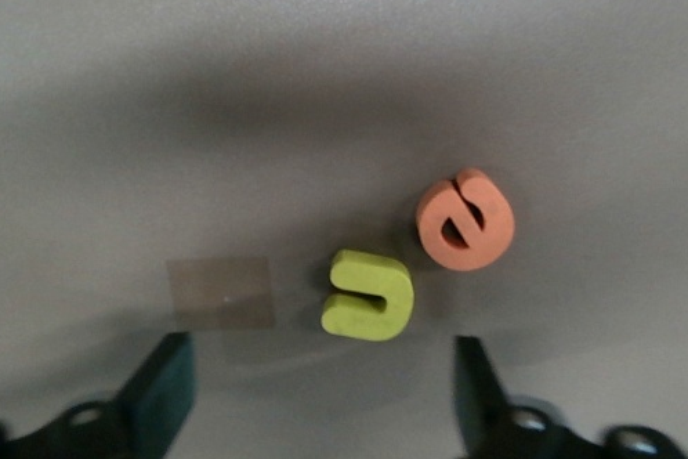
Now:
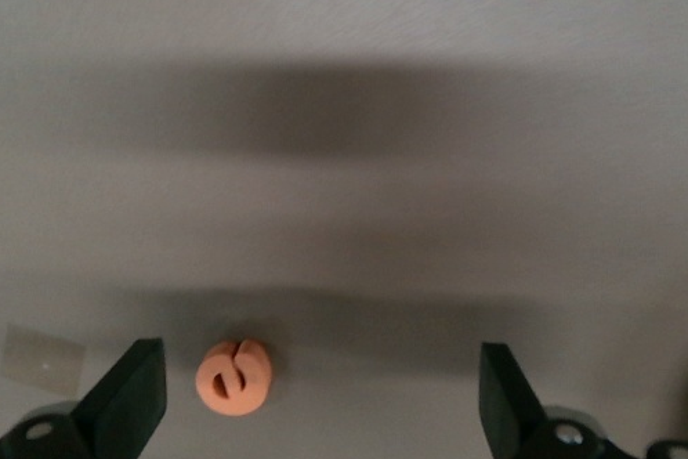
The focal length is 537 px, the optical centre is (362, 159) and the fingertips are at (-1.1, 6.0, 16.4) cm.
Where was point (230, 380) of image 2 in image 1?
[464, 222]
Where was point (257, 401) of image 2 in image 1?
[505, 240]
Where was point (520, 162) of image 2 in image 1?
out of view
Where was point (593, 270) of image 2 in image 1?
out of view
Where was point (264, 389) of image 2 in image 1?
[509, 221]
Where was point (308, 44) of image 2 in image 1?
out of view
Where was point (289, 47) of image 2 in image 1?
out of view
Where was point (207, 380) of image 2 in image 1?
[435, 231]
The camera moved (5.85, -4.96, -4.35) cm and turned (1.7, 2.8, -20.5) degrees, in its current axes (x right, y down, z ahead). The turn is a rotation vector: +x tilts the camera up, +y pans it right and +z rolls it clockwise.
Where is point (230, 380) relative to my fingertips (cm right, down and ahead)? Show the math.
In image 1: (464, 222)
Lens distortion: small
Without the rotation = (464, 222) rotated by (-1.7, -2.8, 20.5) degrees = (407, 264)
Disparity in x = 407 - 230 = 177 px
Pixels from centre = 407 - 362 = 45 px
Depth = (focal length * move right - pixels from centre * move ahead) / disparity = (537 * 5.85 - 45 * (-4.35)) / 177 = (3141.45 - (-195.75)) / 177 = 3337.2 / 177 = 18.9 cm
Right of the camera = (x - centre x) * depth / focal length = (230 - 362) * 18.9 / 537 = -4.6 cm
Down from the camera = (y - centre y) * depth / focal length = (380 - 159) * 18.9 / 537 = 7.8 cm
Offset = (right, down, depth) - fingertips = (-4.6, 7.8, 18.9) - (-1.1, 6.0, 16.4) = (-3.5, 1.8, 2.5) cm
Would closing now pinch that exact spot? no
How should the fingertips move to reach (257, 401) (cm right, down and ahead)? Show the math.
In image 1: (505, 240)
Lens distortion: small
Without the rotation = (505, 240) rotated by (-1.7, -2.8, 20.5) degrees = (439, 295)
Disparity in x = 439 - 257 = 182 px
Pixels from centre = 439 - 362 = 77 px
Depth = (focal length * move right - pixels from centre * move ahead) / disparity = (537 * 5.85 - 77 * (-4.35)) / 182 = (3141.45 - (-334.95)) / 182 = 3476.4 / 182 = 19.1 cm
Right of the camera = (x - centre x) * depth / focal length = (257 - 362) * 19.1 / 537 = -3.7 cm
Down from the camera = (y - centre y) * depth / focal length = (401 - 159) * 19.1 / 537 = 8.6 cm
Offset = (right, down, depth) - fingertips = (-3.7, 8.6, 19.1) - (-1.1, 6.0, 16.4) = (-2.6, 2.6, 2.7) cm
Would closing now pinch that exact spot? no
